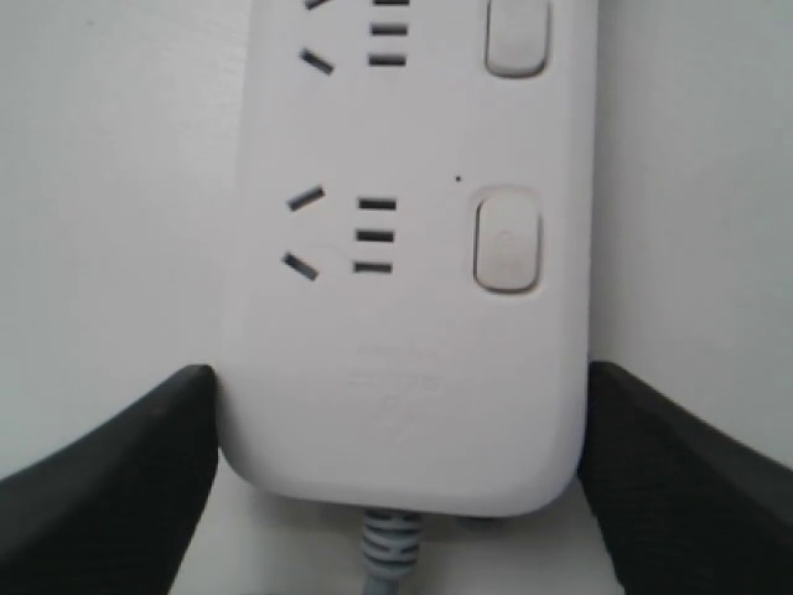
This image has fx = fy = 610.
Which way must you shift to be aligned with the switch at <518, 24>: left or right? Answer: Right.
how far till the fingertips are even with the switch at <518, 24> Answer: 2.9 cm.
What is the distance that the fingertips are from the power strip at <403, 362>? Answer: 1.7 cm.
